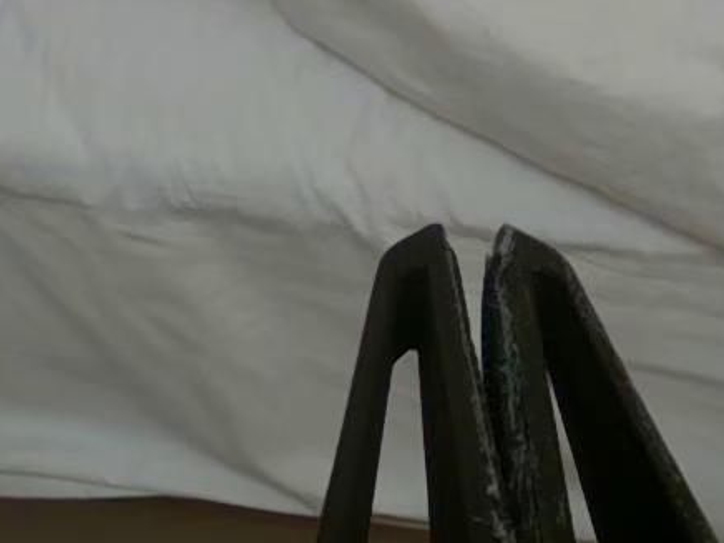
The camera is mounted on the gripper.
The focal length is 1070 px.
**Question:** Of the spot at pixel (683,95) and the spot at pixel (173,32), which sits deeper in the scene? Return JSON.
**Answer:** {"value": "spot at pixel (173,32)"}

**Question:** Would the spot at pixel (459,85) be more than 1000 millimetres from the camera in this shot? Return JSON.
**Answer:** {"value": false}

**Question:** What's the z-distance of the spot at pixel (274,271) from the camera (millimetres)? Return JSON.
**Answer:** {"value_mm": 599}

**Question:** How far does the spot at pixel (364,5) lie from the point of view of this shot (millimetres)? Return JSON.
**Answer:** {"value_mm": 574}

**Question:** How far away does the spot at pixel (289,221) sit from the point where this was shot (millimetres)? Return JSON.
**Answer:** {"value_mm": 581}

